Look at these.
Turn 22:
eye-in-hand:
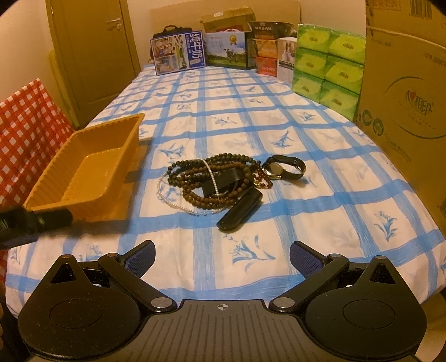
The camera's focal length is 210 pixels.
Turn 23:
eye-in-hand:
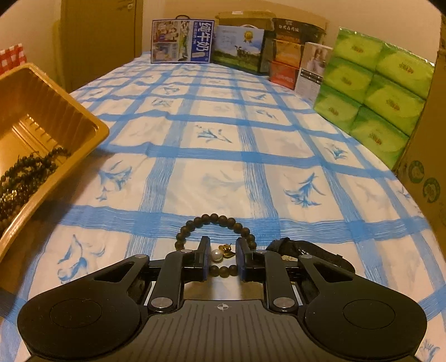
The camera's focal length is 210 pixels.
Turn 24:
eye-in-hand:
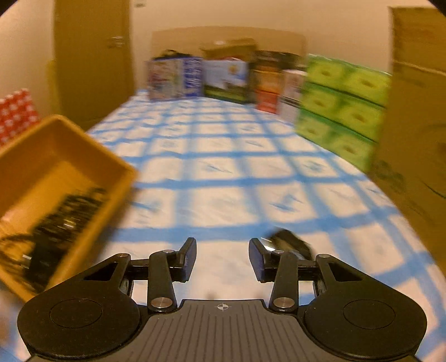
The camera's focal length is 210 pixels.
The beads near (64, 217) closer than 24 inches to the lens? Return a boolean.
true
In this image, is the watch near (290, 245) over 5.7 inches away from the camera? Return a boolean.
true
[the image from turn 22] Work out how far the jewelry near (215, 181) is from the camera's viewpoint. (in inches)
12.2 inches.
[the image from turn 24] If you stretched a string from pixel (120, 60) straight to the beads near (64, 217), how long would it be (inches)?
Estimated: 76.0 inches.
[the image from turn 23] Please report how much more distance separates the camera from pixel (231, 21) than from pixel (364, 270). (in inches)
I'd say 38.1 inches.
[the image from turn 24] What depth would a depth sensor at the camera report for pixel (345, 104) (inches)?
Approximately 16.4 inches.
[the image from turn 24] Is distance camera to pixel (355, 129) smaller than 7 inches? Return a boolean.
false
